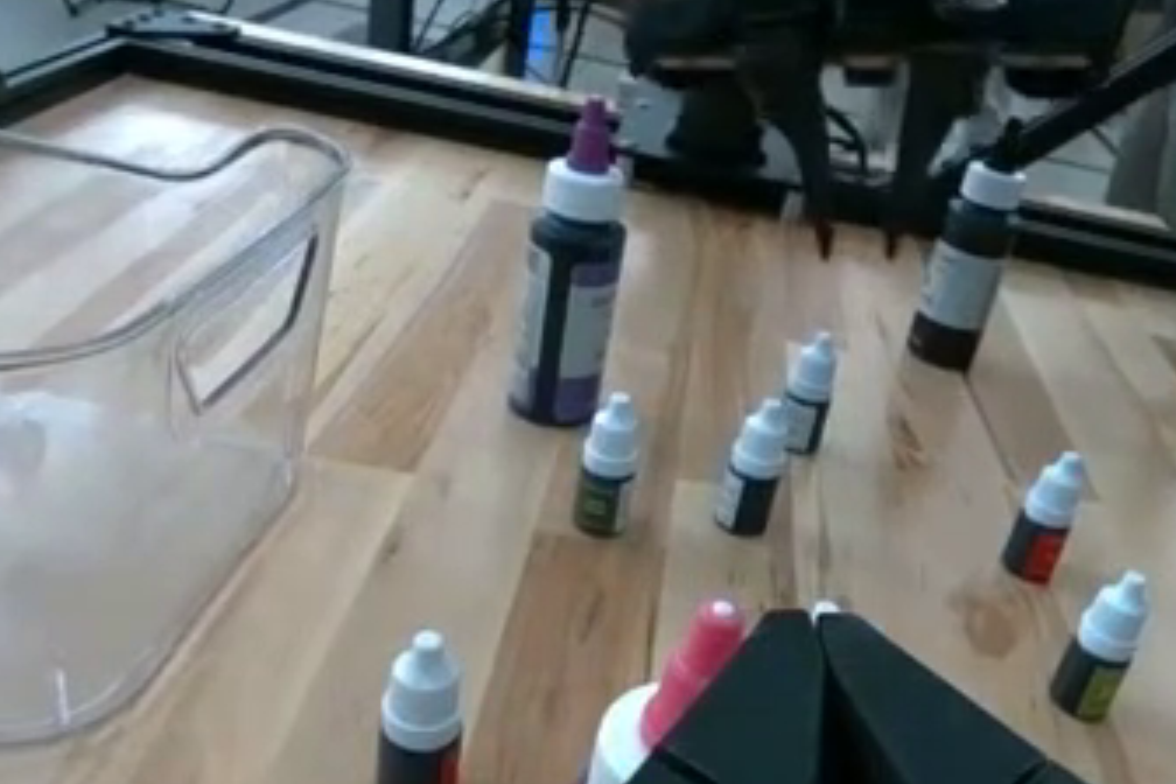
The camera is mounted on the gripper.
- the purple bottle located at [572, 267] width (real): 3.2 cm
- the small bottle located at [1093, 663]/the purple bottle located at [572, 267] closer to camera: The small bottle
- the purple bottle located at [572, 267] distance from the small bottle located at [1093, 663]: 21.7 cm
